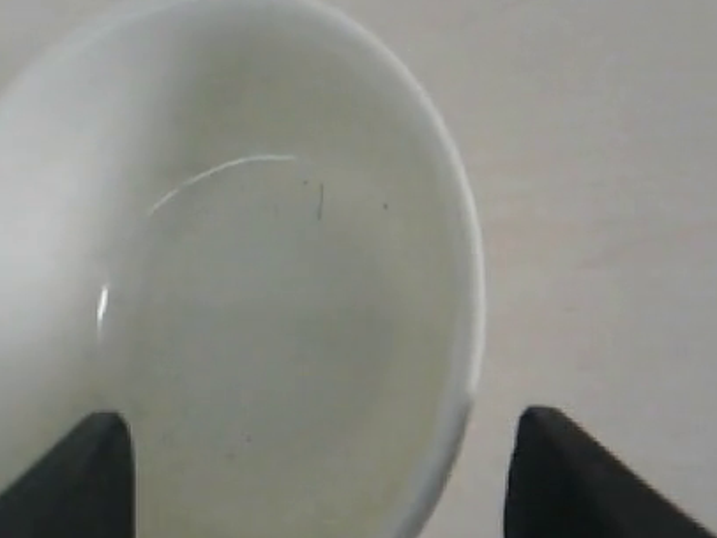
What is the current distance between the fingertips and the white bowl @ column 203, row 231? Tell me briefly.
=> About 10.7 cm straight-line.
